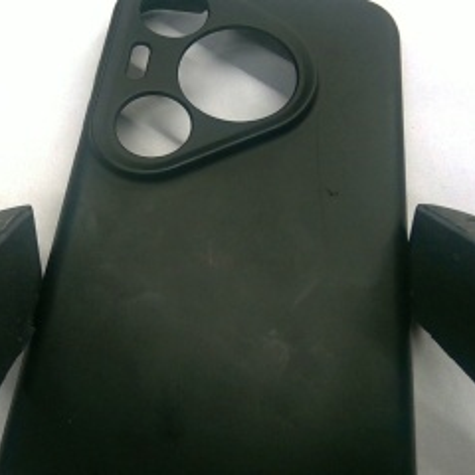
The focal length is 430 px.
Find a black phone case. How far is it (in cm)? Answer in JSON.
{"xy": [218, 357], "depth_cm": 8.2}
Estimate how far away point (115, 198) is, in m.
0.09
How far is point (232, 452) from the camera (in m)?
0.08
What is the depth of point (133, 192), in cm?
9.3
